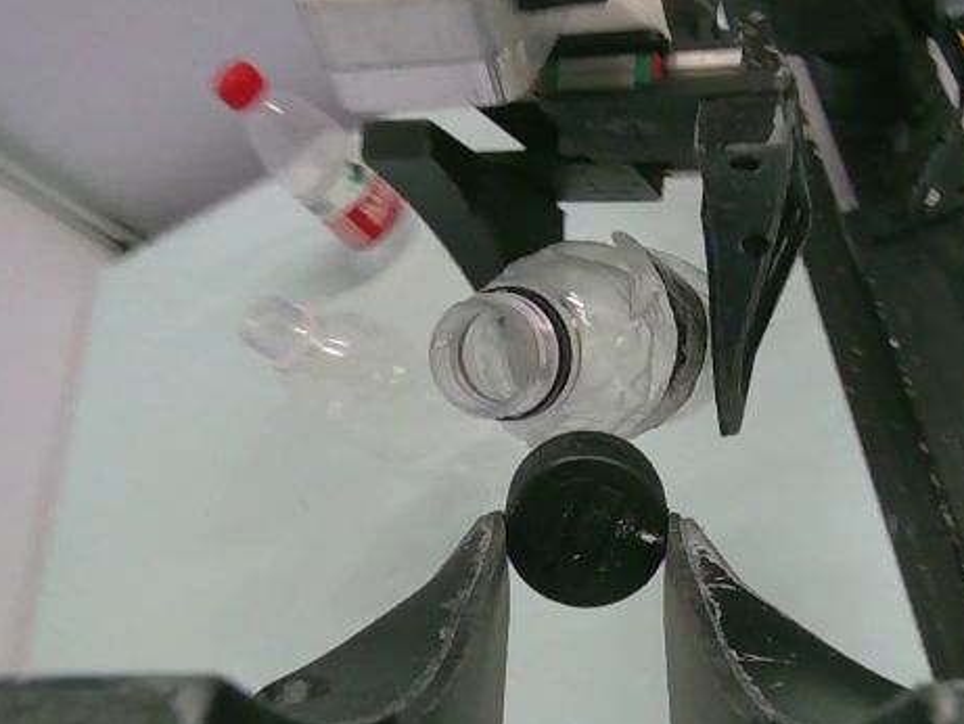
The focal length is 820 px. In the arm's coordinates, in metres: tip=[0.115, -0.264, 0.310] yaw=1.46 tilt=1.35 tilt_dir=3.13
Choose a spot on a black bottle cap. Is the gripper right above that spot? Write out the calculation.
Black bottle cap: pixel (586, 507)
Spot straight below the gripper: (590, 536)
Offset right in the image ≈ 0.003 m
Offset up in the image ≈ 0.003 m
Image right, in the arm's axes = (cos(yaw), sin(yaw)) = (cos(1.46), sin(1.46)) = (0.111, 0.994)
Image up, in the arm's axes = (-sin(yaw), cos(yaw)) = (-0.994, 0.111)
Move = offset right · image right + offset up · image up = 0.003 · (0.111, 0.994) + 0.003 · (-0.994, 0.111) = (-0.003, 0.003) m
New position = tip + move = (0.115, -0.264) + (-0.003, 0.003) = (0.112, -0.261) m
Length of the move = √((-0.003)² + 0.003²) = 0.004 m
Lined up (within 0.02 m)? 0.004 < 0.02, so yes
